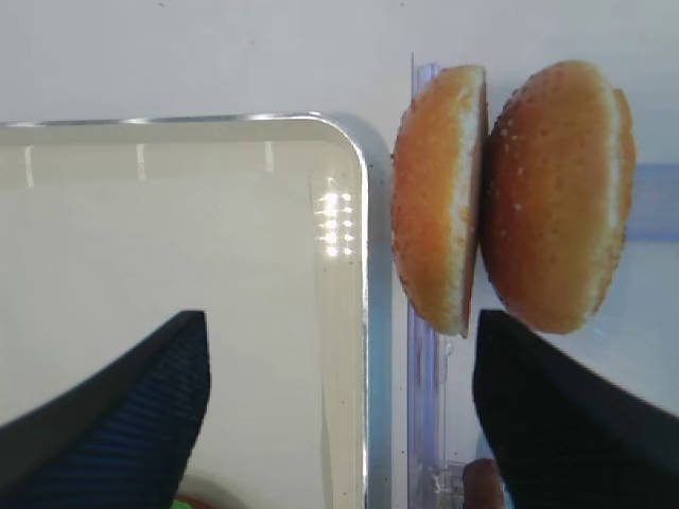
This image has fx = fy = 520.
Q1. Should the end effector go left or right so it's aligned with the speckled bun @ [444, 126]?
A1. right

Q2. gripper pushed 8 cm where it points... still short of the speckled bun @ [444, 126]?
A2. Nope

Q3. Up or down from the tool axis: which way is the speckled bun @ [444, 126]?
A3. Up

